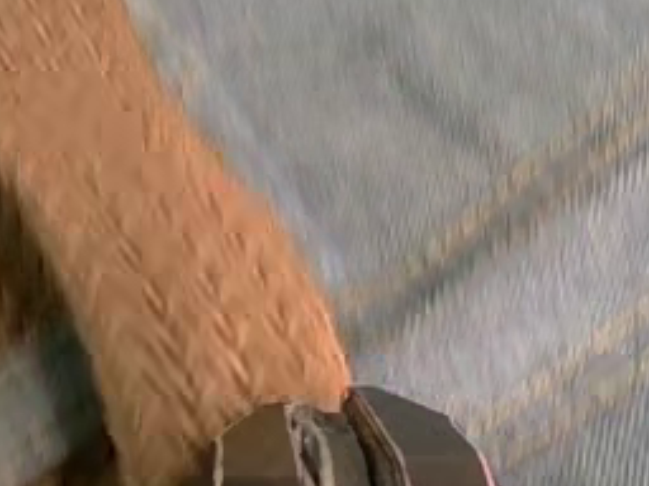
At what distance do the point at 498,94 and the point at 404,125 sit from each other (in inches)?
0.69

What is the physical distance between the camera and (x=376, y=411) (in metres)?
0.09

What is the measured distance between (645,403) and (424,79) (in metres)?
0.07

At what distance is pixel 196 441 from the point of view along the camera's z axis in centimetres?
8.8

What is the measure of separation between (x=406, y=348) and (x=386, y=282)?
0.01 metres

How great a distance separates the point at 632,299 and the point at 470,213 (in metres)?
0.03

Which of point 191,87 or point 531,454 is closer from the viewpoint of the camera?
point 531,454

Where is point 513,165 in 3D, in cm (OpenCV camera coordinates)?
(2.9, -1.2, 15.8)

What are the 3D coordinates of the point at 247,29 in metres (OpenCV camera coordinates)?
(-0.013, -0.035, 0.171)

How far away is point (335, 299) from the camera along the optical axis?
13.9 cm

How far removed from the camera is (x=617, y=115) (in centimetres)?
16.8

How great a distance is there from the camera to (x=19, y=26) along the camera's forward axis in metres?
0.12

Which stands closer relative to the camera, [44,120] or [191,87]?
[44,120]

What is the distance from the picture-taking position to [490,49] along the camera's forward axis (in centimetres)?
17.5

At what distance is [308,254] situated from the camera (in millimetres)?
144

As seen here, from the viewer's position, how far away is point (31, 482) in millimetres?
99

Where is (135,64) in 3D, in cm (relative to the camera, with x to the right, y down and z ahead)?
(-2.3, -2.1, 12.0)

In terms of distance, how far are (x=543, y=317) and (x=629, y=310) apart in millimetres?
12

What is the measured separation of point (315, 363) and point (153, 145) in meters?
0.03

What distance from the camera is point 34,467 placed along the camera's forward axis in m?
0.10
